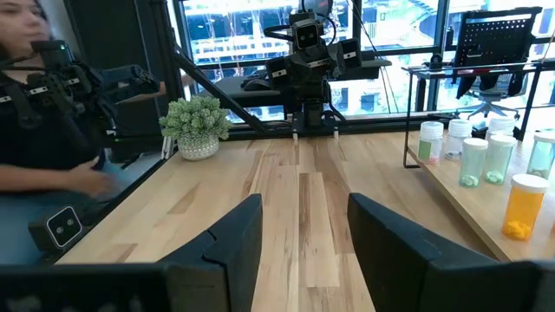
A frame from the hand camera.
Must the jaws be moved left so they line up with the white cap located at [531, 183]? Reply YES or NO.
NO

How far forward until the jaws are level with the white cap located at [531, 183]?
Roughly 13.4 cm ahead of the tips.

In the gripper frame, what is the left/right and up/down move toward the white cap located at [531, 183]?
It's 21.4 cm to the right and 5.7 cm down.

